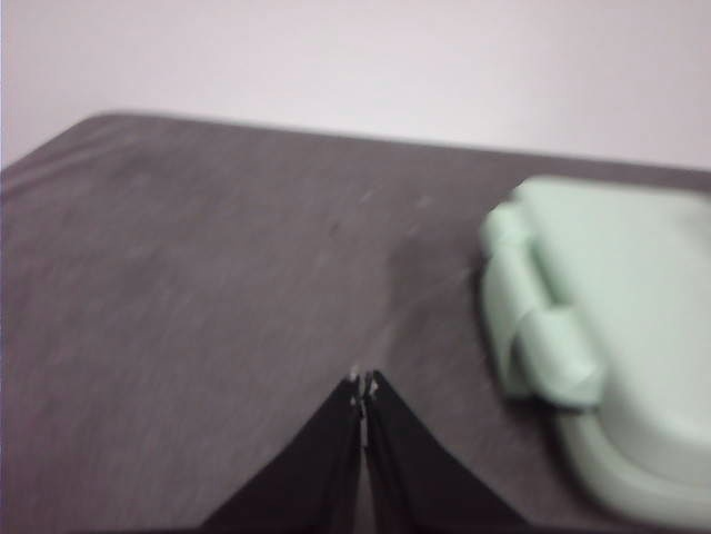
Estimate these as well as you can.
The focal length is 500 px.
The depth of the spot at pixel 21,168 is 0.52m.
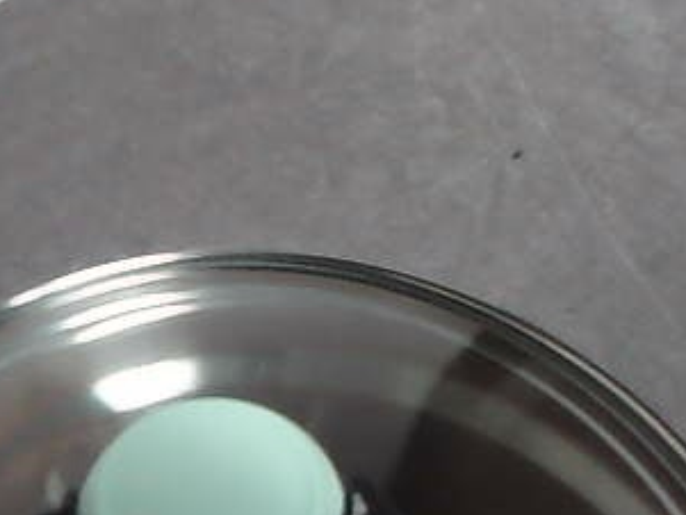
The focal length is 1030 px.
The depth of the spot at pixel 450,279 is 0.41m.
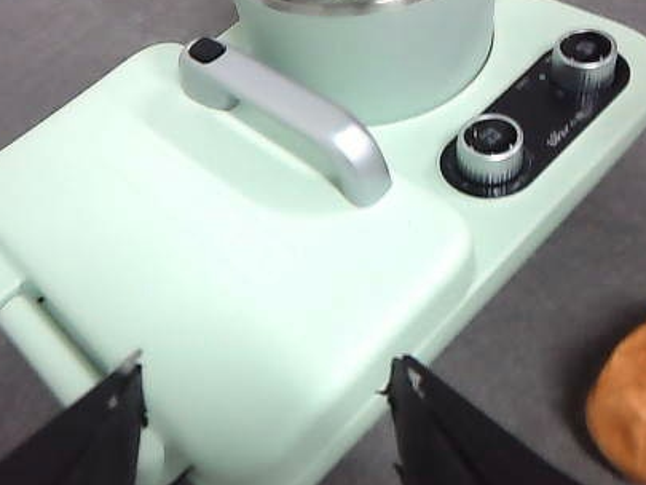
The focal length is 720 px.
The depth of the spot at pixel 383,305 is 0.32m.
